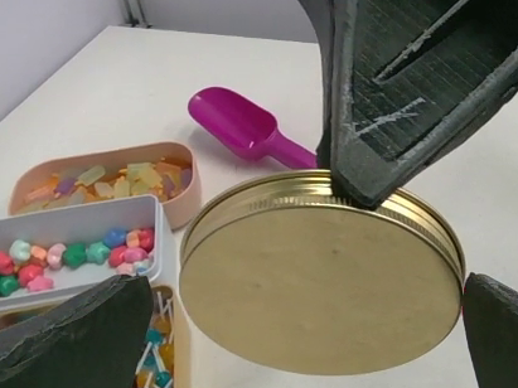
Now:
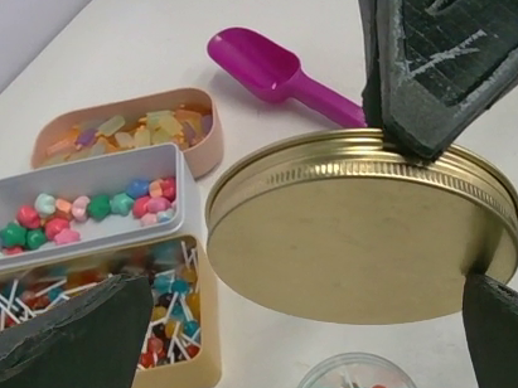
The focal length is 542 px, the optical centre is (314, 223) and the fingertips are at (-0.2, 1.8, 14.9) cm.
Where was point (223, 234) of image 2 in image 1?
[193, 270]
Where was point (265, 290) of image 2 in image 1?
[234, 333]
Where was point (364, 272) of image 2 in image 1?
[324, 312]
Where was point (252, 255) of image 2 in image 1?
[220, 293]
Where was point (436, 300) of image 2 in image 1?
[396, 344]
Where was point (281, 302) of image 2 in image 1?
[250, 348]
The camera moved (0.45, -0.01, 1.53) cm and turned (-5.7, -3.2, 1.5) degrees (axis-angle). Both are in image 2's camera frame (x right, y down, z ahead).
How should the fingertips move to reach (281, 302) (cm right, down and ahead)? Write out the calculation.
Same point in image 1: (250, 348)
Lens distortion: small
Corrected for the turn = (250, 348) rotated by (5.7, 3.2, -1.5) degrees = (284, 293)
Shift in y = 293 - 302 = -9 px, too small to triangulate
Depth ≈ 15.6 cm
Right of the camera = (x - centre x) × depth / focal length = (281 - 314) × 15.6 / 542 = -0.9 cm
Down from the camera = (y - centre y) × depth / focal length = (302 - 223) × 15.6 / 542 = 2.3 cm
Offset = (right, down, depth) - fingertips = (-0.9, 2.3, 15.6) - (-0.2, 1.8, 14.9) = (-0.7, 0.5, 0.7) cm
Between the fingers? yes
